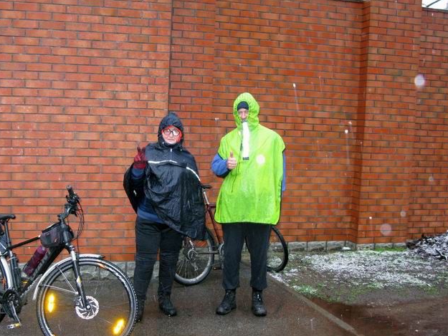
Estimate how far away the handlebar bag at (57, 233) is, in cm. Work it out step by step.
Edges: (40, 235), (74, 235)
Real span ≈ 25.4 cm
Span in the image = 74 - 40 = 34 px
Focal length ≈ 560 px
Depth = focal length * real span / span in the image = 560 * 25.4 / 34 = 418.4 cm
